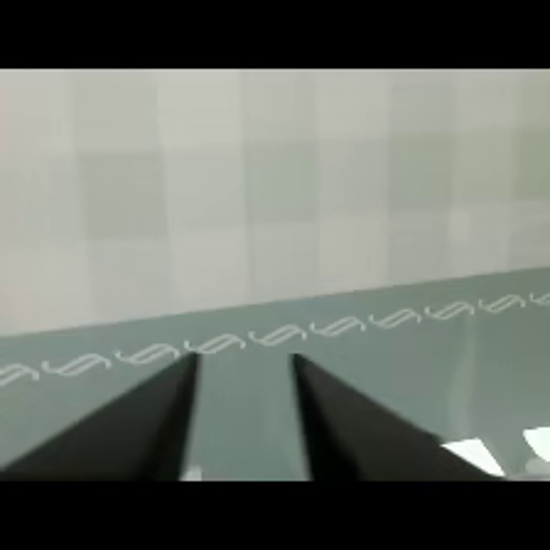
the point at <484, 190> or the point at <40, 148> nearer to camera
the point at <40, 148>

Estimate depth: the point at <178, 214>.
29.0 centimeters

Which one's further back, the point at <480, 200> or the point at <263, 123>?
the point at <480, 200>

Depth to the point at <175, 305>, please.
30.2 centimeters

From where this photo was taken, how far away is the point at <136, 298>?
29.5 centimeters

